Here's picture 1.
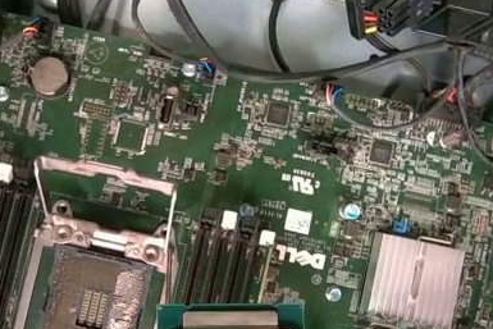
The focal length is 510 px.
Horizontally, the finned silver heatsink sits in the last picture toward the right.
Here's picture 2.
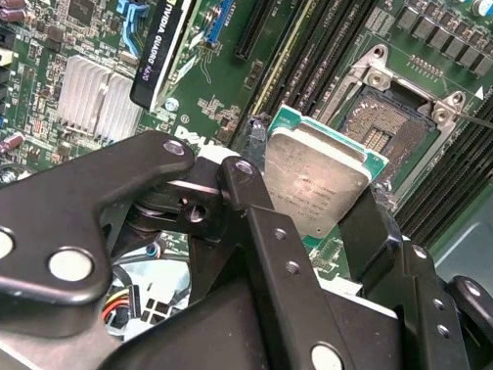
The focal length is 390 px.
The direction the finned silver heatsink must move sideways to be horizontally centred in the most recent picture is right.
